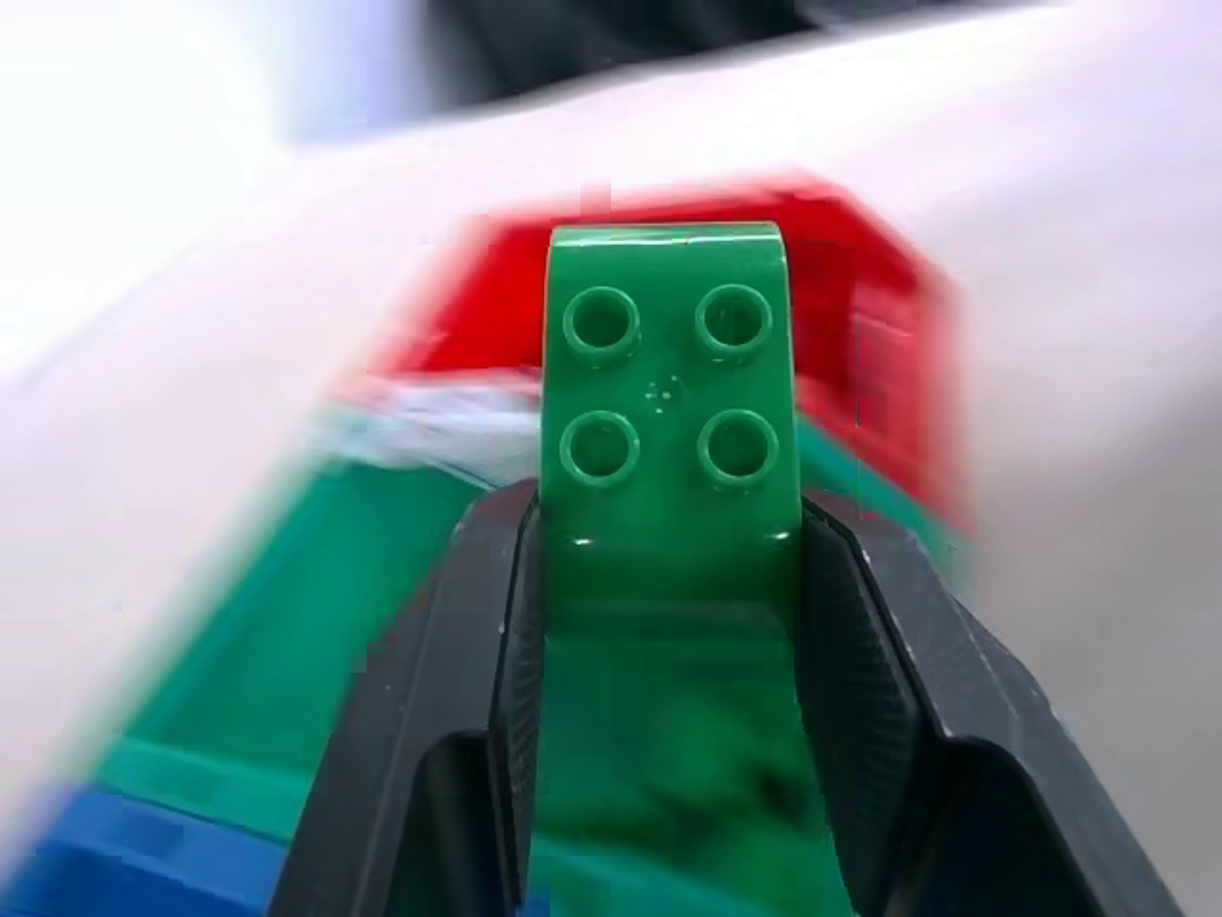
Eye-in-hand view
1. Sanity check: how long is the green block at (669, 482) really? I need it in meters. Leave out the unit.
0.047
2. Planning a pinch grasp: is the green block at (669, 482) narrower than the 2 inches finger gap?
yes
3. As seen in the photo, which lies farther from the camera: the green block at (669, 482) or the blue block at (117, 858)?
blue block
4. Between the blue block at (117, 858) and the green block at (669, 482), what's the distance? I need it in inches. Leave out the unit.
5.9
